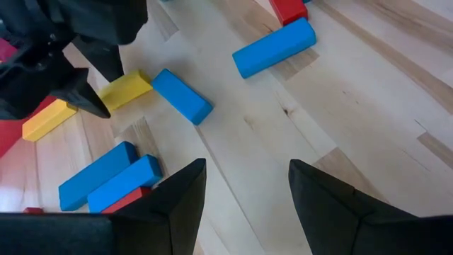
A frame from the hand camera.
[request] How far are the tips of the gripper jaws from the yellow block near 59,110? Answer in cm. Number only.
[reply] 29.0
[request] Say how far the tool tip is from the blue block near 293,38. Answer in cm. Number only.
[reply] 14.7
